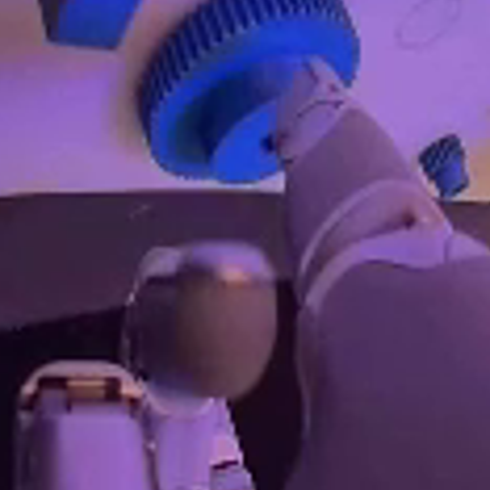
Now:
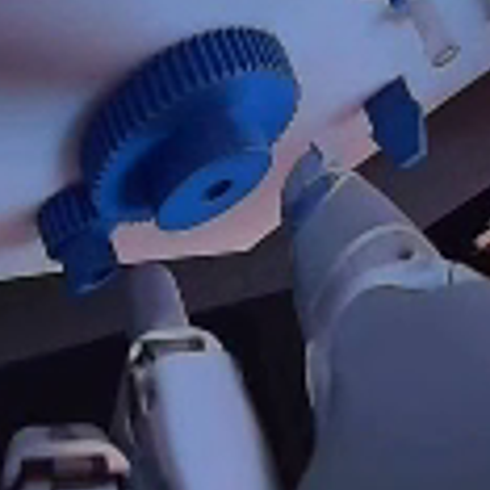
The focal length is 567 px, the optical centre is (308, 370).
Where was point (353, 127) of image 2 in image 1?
out of view
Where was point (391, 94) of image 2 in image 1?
out of view
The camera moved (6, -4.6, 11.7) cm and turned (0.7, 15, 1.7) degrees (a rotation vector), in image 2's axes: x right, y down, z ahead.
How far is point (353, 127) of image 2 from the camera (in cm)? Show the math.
Same point in image 1: out of view, so can't triangulate
Depth by eye ≈ 23.1 cm
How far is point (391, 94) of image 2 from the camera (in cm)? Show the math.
Same point in image 1: out of view, so can't triangulate
Depth by eye ≈ 20.5 cm
